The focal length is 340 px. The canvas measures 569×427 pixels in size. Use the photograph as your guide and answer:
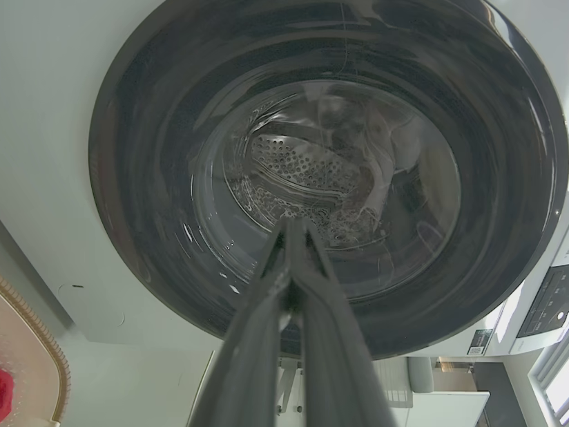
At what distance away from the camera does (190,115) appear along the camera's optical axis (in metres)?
0.350

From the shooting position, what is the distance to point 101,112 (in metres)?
0.337

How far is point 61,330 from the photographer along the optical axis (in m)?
0.633

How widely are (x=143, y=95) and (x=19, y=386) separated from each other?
39.4 centimetres

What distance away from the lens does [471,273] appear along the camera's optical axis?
0.389m

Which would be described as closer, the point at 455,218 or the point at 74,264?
the point at 455,218

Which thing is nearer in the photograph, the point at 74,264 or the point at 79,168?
the point at 79,168

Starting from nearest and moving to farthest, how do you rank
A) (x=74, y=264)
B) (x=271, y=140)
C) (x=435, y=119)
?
(x=435, y=119), (x=271, y=140), (x=74, y=264)

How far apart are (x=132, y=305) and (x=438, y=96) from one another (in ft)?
1.707

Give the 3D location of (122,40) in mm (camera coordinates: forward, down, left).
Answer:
(322, -167, 155)

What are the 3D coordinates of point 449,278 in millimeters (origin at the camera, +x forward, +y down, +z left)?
(405, 80, -203)

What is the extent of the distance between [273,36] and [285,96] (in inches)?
2.62

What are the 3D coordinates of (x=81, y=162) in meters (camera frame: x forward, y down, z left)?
(0.402, -0.062, 0.243)

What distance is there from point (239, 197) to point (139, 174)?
0.421 ft

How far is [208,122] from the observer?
1.191 feet

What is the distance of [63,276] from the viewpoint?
530 mm

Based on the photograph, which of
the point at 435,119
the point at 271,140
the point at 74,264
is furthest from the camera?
the point at 74,264

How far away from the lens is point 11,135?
15.80 inches

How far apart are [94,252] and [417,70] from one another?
1.555 ft

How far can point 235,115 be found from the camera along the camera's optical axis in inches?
14.40

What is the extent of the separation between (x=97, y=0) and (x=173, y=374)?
110.1cm

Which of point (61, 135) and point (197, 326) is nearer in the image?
point (61, 135)

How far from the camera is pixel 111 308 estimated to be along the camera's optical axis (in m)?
0.554
